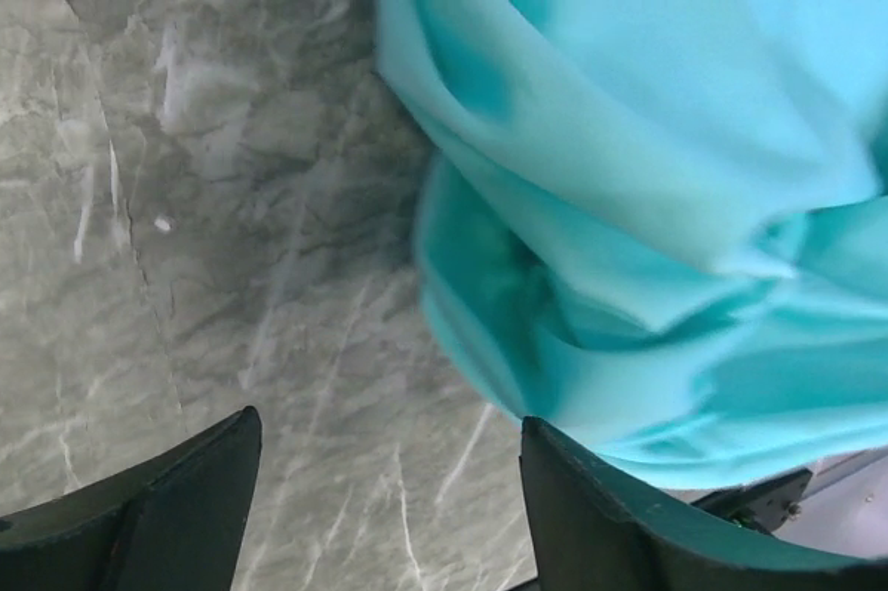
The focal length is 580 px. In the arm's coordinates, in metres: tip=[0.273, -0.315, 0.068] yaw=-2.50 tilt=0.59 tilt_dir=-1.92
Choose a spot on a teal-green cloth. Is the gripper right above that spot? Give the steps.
Teal-green cloth: at (593, 285)
Where the gripper would land: (313, 333)
Gap right in the picture ~ 0.056 m
Gap up in the picture ~ 0.030 m
Picture right, in the arm's axes = (cos(yaw), sin(yaw)) = (cos(-2.50), sin(-2.50)) = (-0.801, -0.598)
Picture up, in the arm's axes = (-sin(yaw), cos(yaw)) = (0.598, -0.801)
Move = gap right * picture right + gap up * picture up = 0.056 * (-0.801, -0.598) + 0.030 * (0.598, -0.801) = (-0.027, -0.058) m
New position = tip + move = (0.273, -0.315) + (-0.027, -0.058) = (0.246, -0.373) m
Distance to move = sqrt((-0.027)**2 + (-0.058)**2) = 0.064 m
Lined up (within 0.02 m)? 0.064 >= 0.02, so no
